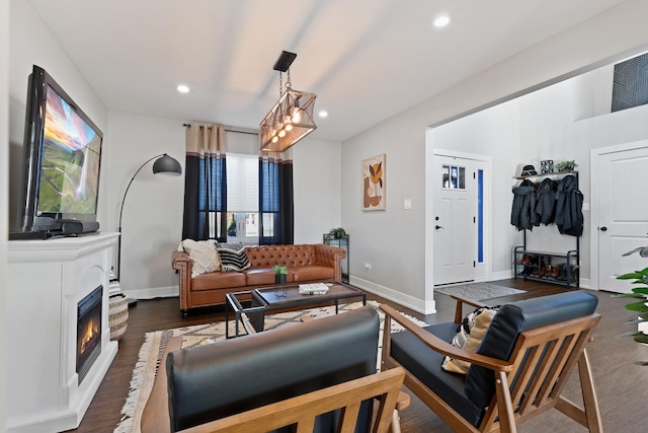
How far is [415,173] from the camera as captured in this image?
12.3ft

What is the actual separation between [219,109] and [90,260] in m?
2.61

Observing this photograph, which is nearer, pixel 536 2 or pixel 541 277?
pixel 536 2

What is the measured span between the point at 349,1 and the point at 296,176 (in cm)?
339

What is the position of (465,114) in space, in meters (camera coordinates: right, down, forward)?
(1.54, -1.12, 3.12)

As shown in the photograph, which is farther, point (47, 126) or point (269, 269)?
point (269, 269)

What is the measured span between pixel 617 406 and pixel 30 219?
364 centimetres

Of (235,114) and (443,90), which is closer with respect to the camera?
(443,90)

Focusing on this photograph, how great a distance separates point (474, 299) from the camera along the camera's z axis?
403 cm

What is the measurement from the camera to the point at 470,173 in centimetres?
509

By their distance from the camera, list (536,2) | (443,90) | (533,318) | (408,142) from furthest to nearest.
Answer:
(408,142)
(443,90)
(536,2)
(533,318)

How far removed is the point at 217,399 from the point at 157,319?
10.6 feet

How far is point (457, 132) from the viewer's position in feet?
16.2

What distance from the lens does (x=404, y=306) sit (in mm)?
3816

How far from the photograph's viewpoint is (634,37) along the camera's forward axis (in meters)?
1.90

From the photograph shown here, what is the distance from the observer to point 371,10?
204 cm

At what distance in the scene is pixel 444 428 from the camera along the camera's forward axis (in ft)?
5.35

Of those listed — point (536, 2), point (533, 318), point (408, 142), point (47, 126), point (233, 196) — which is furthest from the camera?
point (233, 196)

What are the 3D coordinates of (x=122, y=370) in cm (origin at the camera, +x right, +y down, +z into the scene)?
(-157, 119, 222)

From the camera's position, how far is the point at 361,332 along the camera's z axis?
87cm

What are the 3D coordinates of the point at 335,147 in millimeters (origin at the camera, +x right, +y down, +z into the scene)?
(227, -1341, 5566)

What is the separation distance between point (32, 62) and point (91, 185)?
94cm

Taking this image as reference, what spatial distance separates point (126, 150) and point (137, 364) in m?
3.09
